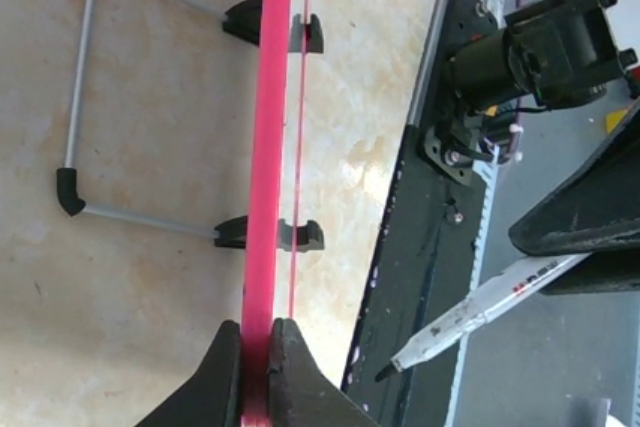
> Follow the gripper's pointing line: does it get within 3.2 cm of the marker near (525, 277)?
No
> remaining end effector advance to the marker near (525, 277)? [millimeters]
31 mm
